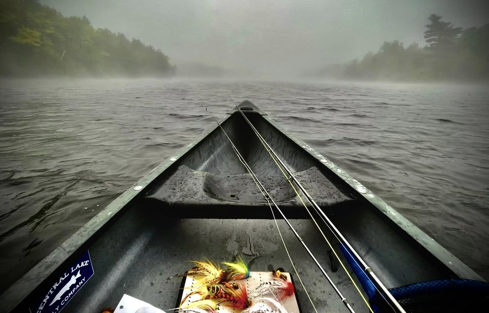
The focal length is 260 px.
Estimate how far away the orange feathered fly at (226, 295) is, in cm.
52.5
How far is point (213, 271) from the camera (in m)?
0.570
